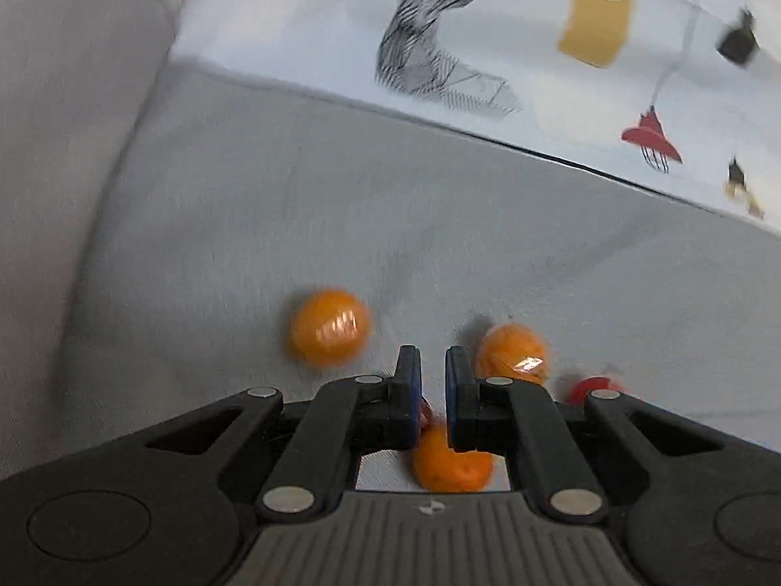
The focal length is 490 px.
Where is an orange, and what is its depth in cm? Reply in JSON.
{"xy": [331, 326], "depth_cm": 22.1}
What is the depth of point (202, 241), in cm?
24.3
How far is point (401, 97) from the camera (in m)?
0.36
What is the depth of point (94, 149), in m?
0.20
